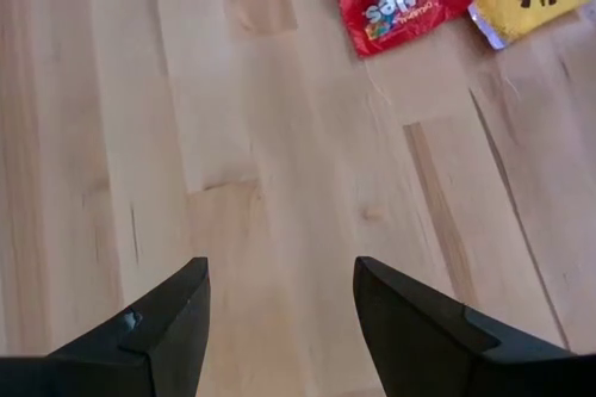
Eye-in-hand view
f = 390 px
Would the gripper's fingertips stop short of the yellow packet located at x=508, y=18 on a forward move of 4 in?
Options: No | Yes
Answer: Yes
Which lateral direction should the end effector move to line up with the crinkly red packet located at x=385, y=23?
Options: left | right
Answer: right
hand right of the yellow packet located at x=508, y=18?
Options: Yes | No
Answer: No
